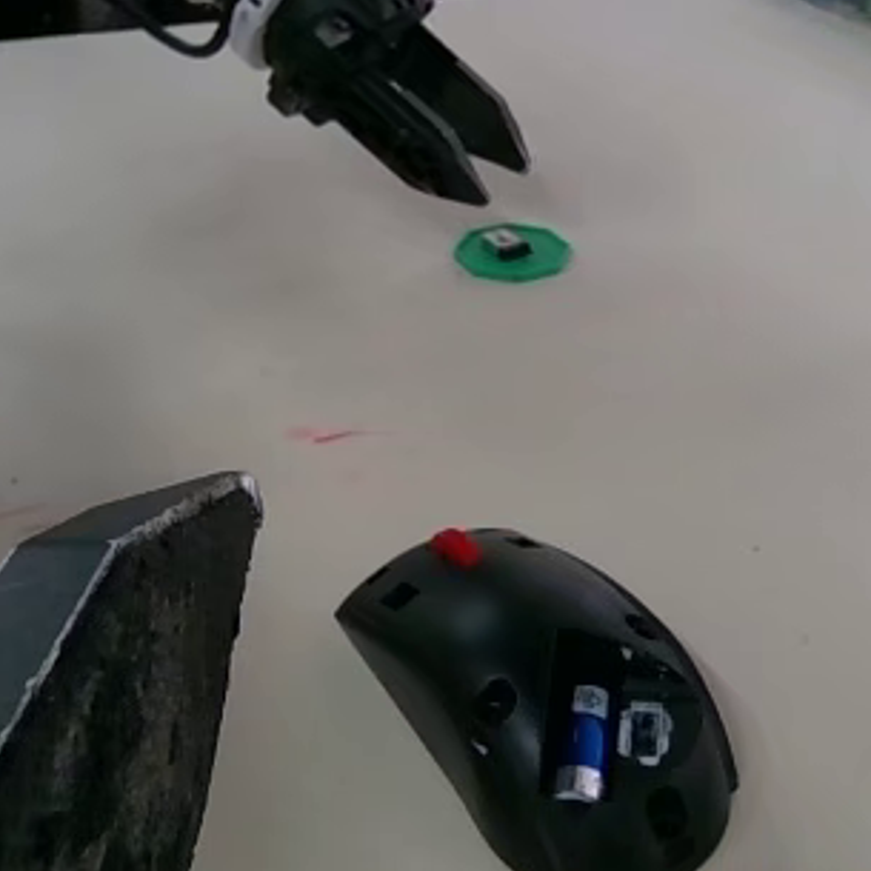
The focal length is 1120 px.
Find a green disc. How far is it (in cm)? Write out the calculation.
Location: (544, 258)
Edges: (455, 252), (569, 252)
Span in the image = 569 − 455 = 114 px
Physical span ≈ 4.7 cm
Depth = focal length × physical span / span in the image = 1120 × 4.7 / 114 = 46.2 cm
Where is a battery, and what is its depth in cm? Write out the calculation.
Location: (586, 746)
Edges: (577, 802), (591, 686)
Span in the image = √((591 − 577)² + (802 − 686)²) = 117 px
Physical span ≈ 2.5 cm
Depth = focal length × physical span / span in the image = 1120 × 2.5 / 117 = 23.9 cm
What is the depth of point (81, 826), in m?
0.07
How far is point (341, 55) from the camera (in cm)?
42.8
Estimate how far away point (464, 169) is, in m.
0.45
